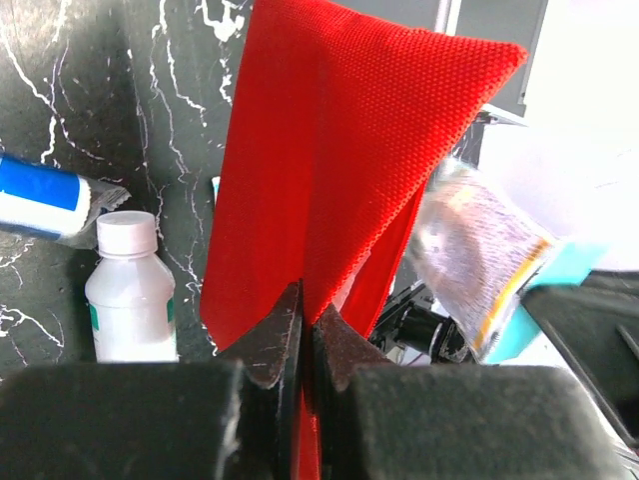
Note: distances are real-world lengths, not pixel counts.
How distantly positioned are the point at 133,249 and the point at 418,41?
172 mm

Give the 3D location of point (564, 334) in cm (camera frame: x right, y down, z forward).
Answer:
(10.0, 3.6, 15.4)

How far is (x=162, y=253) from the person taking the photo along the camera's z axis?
255 millimetres

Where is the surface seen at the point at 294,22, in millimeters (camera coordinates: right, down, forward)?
(-6, -74, 131)

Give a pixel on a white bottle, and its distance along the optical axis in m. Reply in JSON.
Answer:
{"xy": [130, 290], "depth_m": 0.204}

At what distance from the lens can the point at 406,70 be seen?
89mm

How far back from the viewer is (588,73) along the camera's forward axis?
58.0 centimetres

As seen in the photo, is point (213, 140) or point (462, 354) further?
point (462, 354)

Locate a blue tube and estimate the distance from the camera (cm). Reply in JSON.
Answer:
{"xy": [45, 199], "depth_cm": 16.9}

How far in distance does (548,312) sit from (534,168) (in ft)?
1.989

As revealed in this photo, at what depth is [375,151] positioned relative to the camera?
9.3 cm

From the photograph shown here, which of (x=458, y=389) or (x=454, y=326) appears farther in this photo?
(x=454, y=326)

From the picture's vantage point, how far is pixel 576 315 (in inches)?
5.84

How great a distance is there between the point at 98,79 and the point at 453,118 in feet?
0.622

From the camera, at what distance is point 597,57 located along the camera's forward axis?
0.569 m

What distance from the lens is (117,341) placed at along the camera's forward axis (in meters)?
0.209

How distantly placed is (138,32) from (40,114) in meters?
0.067

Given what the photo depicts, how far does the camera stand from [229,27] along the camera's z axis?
9.71 inches

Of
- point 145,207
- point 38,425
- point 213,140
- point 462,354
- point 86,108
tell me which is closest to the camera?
point 38,425
